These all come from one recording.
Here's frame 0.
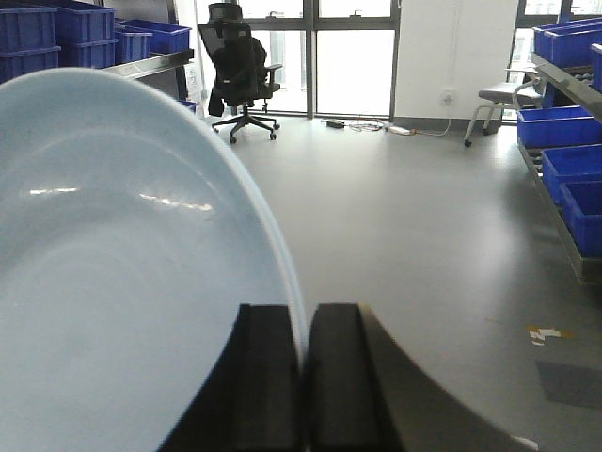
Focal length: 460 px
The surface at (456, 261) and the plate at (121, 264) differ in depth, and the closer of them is the plate at (121, 264).
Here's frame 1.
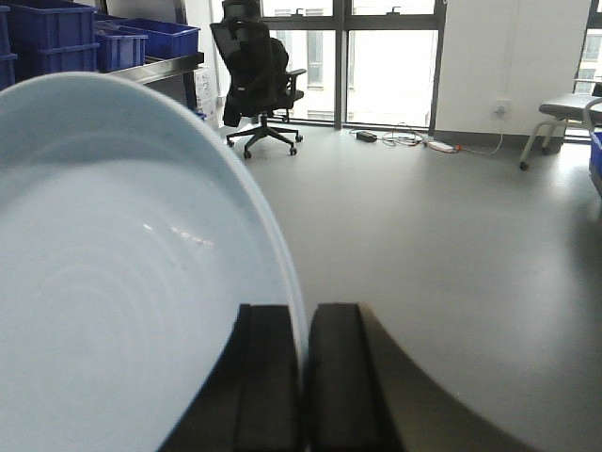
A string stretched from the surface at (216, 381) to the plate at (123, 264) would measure 0.09 m.
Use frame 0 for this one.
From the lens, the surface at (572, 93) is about 2.04 m away.
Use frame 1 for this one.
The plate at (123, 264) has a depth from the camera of 0.16 m.
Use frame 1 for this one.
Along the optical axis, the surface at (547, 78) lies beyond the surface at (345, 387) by 3.23 m.
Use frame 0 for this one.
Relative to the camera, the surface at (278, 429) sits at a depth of 0.07 m.
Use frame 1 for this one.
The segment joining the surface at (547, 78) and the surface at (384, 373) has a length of 3.79 m.
